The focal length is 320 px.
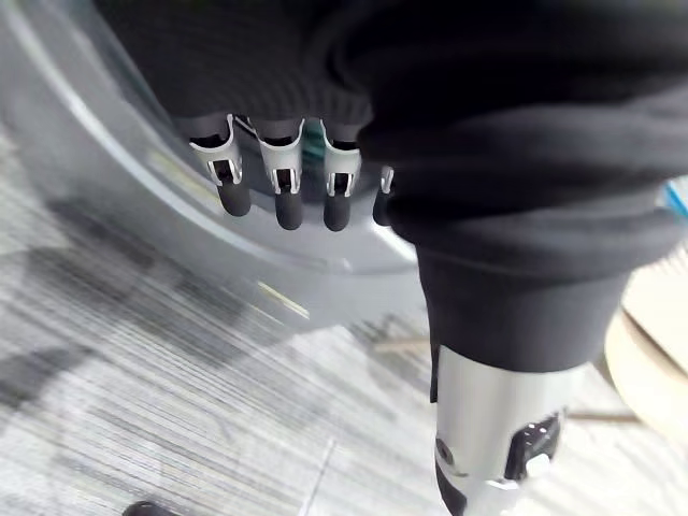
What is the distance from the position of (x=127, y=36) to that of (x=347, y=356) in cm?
66.8

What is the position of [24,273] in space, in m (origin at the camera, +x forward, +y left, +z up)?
(0.462, 0.463, -0.005)

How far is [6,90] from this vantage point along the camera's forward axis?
36.1 cm

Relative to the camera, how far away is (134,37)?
62 millimetres

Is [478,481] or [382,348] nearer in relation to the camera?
[478,481]

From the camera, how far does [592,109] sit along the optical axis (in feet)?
0.183

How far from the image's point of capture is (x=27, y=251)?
470 mm

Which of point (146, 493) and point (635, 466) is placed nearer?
point (146, 493)

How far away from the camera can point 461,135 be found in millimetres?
50

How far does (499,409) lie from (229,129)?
11.1 cm

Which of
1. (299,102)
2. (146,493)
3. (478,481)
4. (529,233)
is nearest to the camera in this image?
(529,233)

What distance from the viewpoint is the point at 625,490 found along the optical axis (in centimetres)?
111.3

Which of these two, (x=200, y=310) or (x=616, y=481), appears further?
(x=616, y=481)

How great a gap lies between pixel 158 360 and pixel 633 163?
60.4 centimetres

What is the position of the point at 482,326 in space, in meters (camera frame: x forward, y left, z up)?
(0.063, -0.025, -0.011)

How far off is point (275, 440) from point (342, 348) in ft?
0.680

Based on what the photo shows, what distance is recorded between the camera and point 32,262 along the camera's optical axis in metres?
0.470

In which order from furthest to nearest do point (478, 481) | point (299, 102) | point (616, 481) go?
1. point (616, 481)
2. point (478, 481)
3. point (299, 102)

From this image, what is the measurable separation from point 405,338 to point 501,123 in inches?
29.97

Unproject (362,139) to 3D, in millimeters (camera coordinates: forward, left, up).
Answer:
(65, -3, 26)

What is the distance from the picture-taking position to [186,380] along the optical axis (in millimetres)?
531

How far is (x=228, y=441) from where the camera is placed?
0.539m

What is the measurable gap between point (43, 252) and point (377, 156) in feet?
2.024
